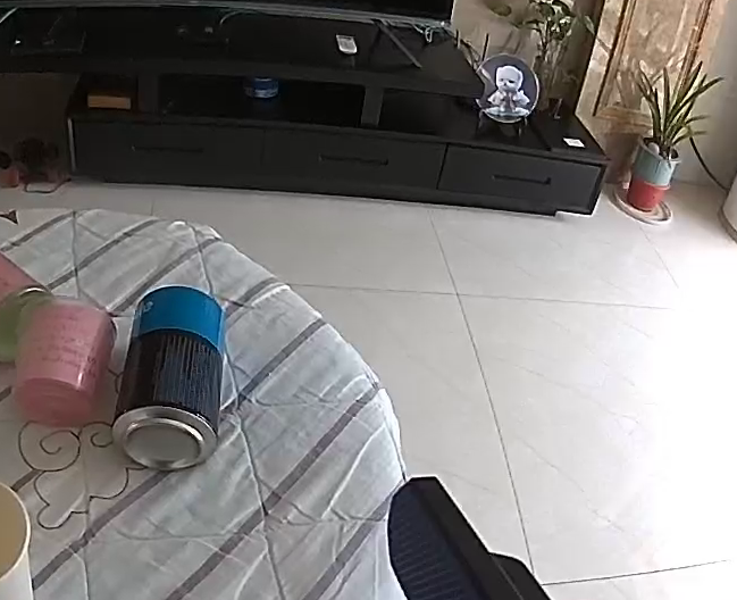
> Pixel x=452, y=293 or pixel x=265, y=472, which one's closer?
pixel x=265, y=472
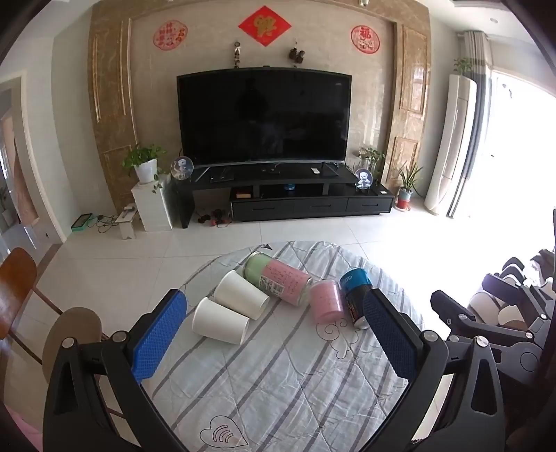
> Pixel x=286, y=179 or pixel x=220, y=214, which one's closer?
pixel x=286, y=179
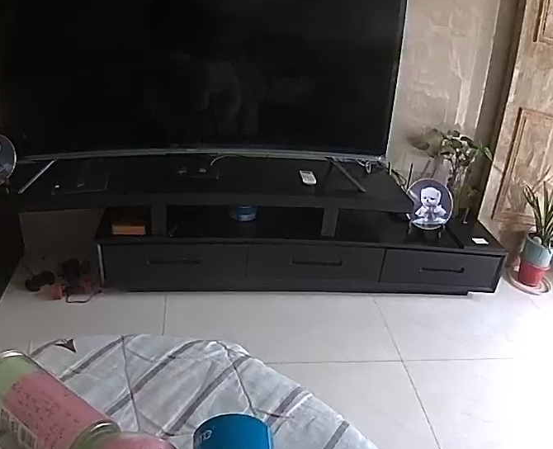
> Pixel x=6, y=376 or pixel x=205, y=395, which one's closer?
pixel x=6, y=376
